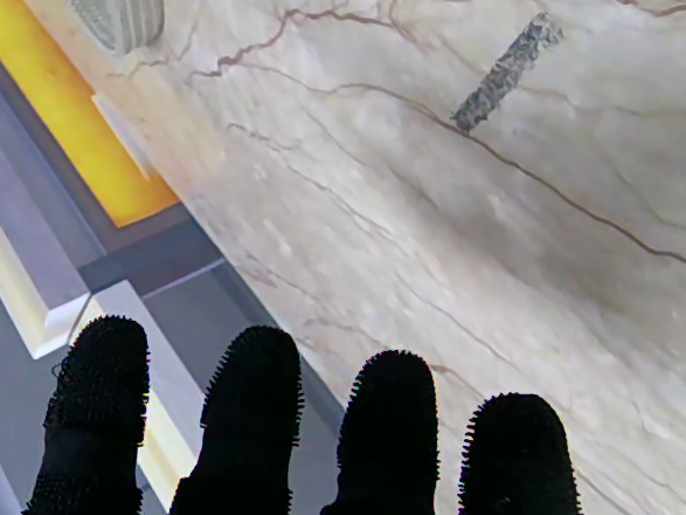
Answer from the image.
How far into the scene is the surface at <81, 308>, counting from the camera?
Answer:
480 millimeters
Estimate the distance from the camera to the surface at <386, 297>.
Answer:
342 millimeters
depth of the surface at <55, 191> relative to the surface at <649, 351>, how much more
Answer:
322 millimeters
